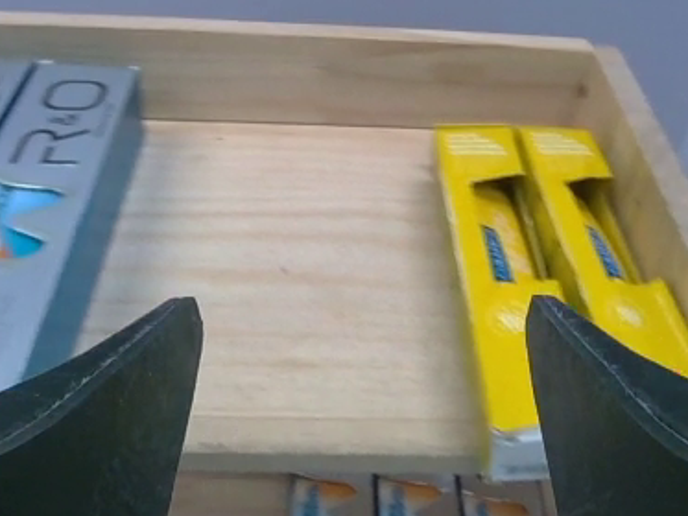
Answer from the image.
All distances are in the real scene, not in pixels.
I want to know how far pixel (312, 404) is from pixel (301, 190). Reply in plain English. About 11.8 cm.
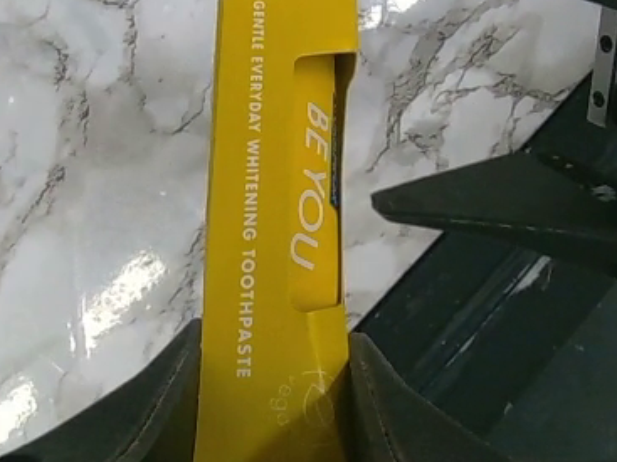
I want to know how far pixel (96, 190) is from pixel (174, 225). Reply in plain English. About 4.0 cm.
